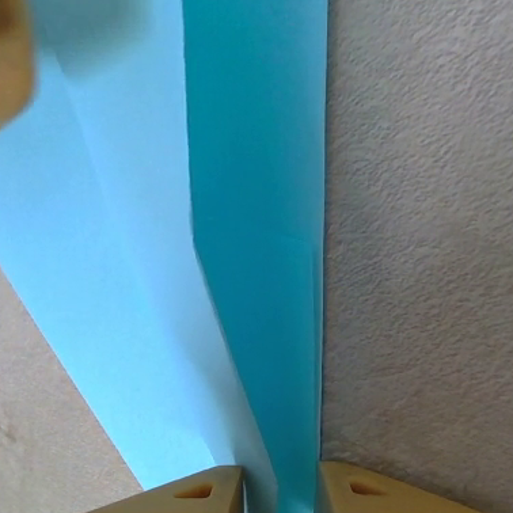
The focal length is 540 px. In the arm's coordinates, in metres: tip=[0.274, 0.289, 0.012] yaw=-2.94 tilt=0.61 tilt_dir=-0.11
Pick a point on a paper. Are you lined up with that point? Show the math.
Paper: at (257, 175)
Where the gripper would land if lowered vertically: (284, 486)
Offset right in the image ≈ -0.001 m
Offset up in the image ≈ 0.053 m
Image right, in the arm's axes = (cos(yaw), sin(yaw)) = (cos(-2.94), sin(-2.94)) = (-0.980, -0.200)
Image up, in the arm's axes = (-sin(yaw), cos(yaw)) = (0.200, -0.980)
Move = offset right × image right + offset up × image up = -0.001 × (-0.980, -0.200) + 0.053 × (0.200, -0.980) = (0.012, -0.052) m
New position = tip + move = (0.274, 0.289) + (0.012, -0.052) = (0.286, 0.237) m
Length of the move = √(0.012² + (-0.052)²) = 0.053 m
Lined up (within 0.02 m)? 0.053 ≥ 0.02, so no
